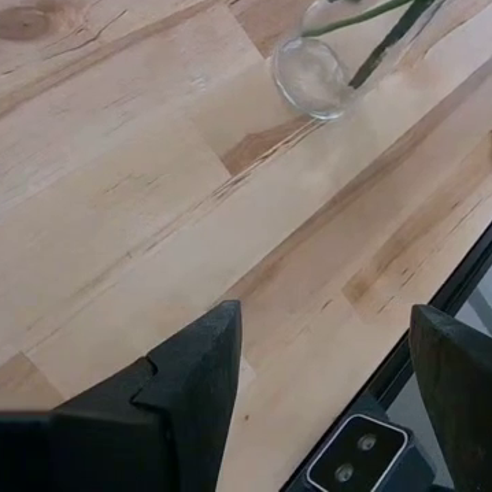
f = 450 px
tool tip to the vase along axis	17.5 centimetres.
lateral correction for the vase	Right.
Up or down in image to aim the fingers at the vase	Up.
